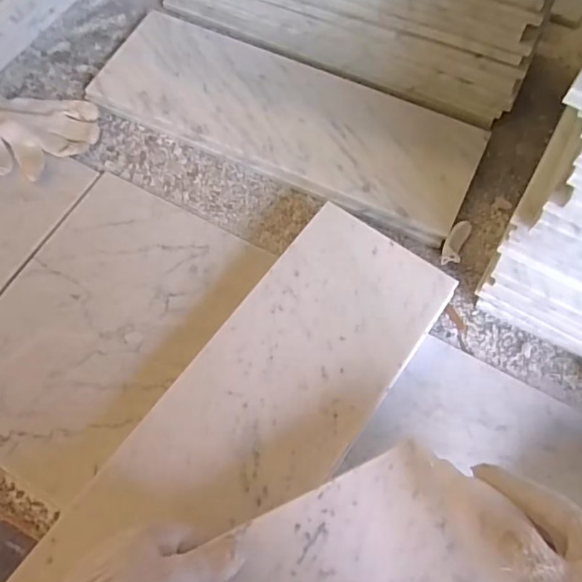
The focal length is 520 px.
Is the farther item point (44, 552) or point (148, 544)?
point (44, 552)

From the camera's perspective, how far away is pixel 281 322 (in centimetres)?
47.9

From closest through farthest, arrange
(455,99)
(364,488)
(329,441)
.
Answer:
1. (364,488)
2. (329,441)
3. (455,99)

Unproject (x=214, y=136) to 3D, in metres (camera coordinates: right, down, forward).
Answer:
(-0.088, -0.177, 0.597)

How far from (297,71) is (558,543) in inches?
21.95

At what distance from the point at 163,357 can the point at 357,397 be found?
19.3 centimetres

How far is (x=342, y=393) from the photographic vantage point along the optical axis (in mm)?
456

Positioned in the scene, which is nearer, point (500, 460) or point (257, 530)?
point (257, 530)

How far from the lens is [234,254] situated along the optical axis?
55.3 cm

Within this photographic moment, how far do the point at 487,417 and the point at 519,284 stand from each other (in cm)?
13.3

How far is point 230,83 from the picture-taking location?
0.631 metres

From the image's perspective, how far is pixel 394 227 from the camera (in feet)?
1.862

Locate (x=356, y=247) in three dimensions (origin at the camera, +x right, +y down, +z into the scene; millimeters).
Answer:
(64, -43, 512)

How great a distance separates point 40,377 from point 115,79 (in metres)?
0.364

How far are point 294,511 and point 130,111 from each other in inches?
18.79

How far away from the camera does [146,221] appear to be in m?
0.566

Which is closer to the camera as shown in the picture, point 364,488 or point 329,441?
point 364,488

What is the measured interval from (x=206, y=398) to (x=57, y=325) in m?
0.183

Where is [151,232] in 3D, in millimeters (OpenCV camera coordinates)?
(-150, -63, 560)

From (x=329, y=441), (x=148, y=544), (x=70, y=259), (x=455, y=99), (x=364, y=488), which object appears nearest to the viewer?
(x=148, y=544)

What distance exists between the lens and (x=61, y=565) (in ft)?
1.315

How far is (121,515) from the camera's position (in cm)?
41.2

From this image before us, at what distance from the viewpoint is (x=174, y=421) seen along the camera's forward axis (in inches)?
17.54
